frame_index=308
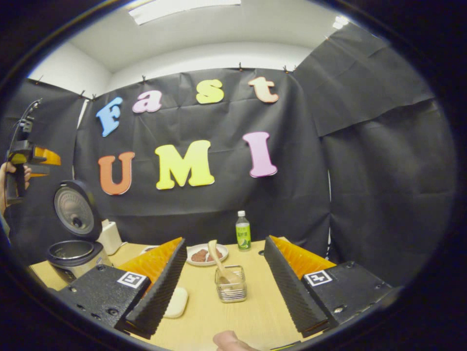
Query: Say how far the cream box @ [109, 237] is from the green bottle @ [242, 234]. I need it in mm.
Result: 688
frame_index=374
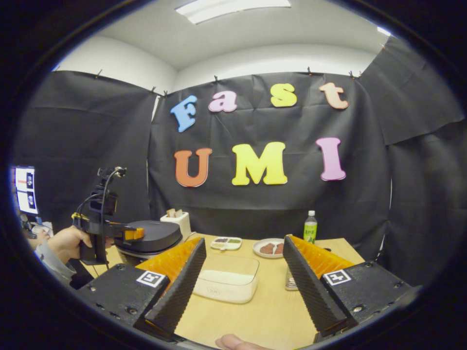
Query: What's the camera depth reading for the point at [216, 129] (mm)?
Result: 1118
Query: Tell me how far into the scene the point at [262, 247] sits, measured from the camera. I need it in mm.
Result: 692
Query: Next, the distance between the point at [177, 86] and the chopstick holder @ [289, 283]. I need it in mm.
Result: 2460
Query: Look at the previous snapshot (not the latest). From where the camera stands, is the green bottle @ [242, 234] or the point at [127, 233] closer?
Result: green bottle @ [242, 234]
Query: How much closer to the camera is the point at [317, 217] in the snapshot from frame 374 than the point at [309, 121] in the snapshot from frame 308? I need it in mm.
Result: 130
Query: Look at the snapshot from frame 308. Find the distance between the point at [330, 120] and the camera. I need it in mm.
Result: 825
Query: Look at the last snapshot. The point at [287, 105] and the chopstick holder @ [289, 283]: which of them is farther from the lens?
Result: point at [287, 105]
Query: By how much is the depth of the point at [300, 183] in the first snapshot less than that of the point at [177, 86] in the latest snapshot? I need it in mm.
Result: 799
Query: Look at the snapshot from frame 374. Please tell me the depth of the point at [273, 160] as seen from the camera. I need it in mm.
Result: 999
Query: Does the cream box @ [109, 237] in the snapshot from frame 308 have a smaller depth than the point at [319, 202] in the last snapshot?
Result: Yes
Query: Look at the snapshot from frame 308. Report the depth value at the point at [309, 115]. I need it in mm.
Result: 979
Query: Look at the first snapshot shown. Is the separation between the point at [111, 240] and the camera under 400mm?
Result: No
